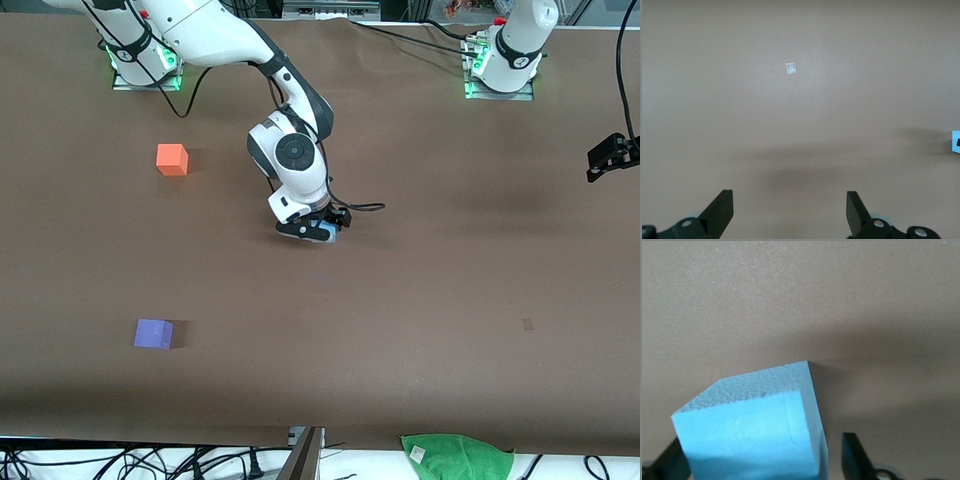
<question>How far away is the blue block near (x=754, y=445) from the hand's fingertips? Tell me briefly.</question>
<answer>The blue block near (x=754, y=445) lies roughly 57 mm from the fingertips.</answer>
